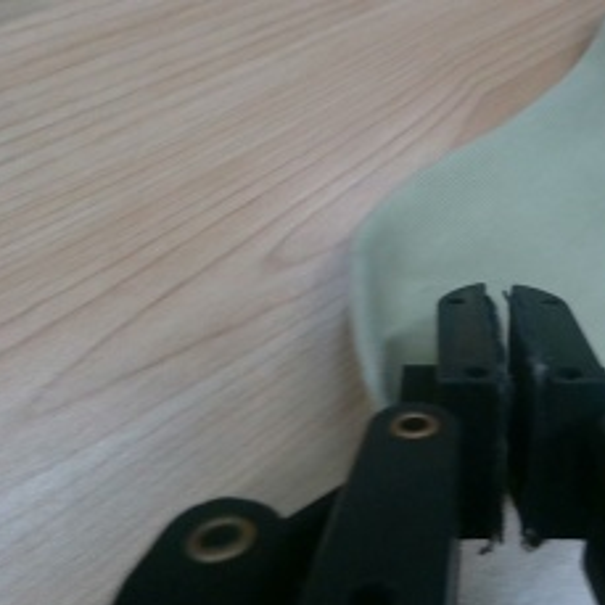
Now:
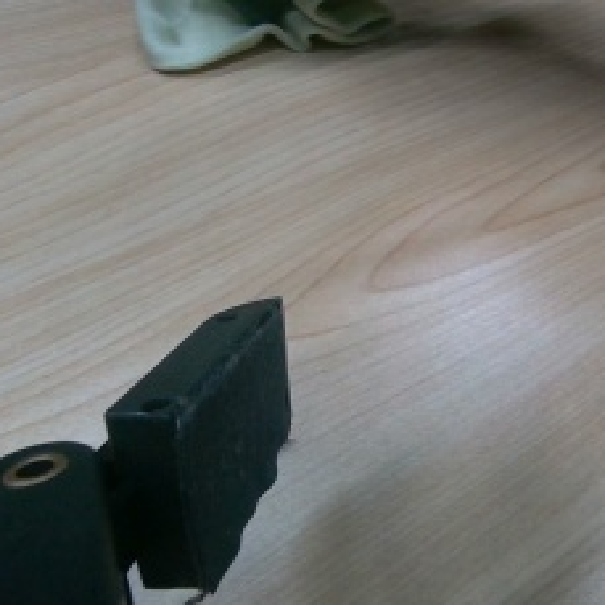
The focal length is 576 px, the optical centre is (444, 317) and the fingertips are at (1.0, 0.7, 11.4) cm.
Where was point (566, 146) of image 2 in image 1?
[223, 220]
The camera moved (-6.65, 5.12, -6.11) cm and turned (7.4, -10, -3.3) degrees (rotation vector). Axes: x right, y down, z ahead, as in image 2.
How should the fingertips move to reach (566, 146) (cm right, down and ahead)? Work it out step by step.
Match in image 1: (223, 220)
Lens distortion: small
With the camera's turn undone = (223, 220) rotated by (-7.4, 10, 3.3) degrees = (338, 289)
Disparity in x = 338 - 566 = -228 px
Pixels from centre = 338 - 444 = -106 px
Depth = (focal length · move right - pixels from centre · move ahead) / disparity = (576 · (-6.65) - (-106) · (-6.11)) / (-228) = (-3830.4 - 647.66) / (-228) = -4478.06 / (-228) = 19.6 cm
Right of the camera = (x - centre x) · depth / focal length = (566 - 444) · 19.6 / 576 = 4.2 cm
Down from the camera = (y - centre y) · depth / focal length = (146 - 317) · 19.6 / 576 = -5.8 cm
From the fingertips = (right, down, depth) - fingertips = (4.2, -5.8, 19.6) - (1.0, 0.7, 11.4) = (3.2, -6.5, 8.2) cm
Between the fingers? no
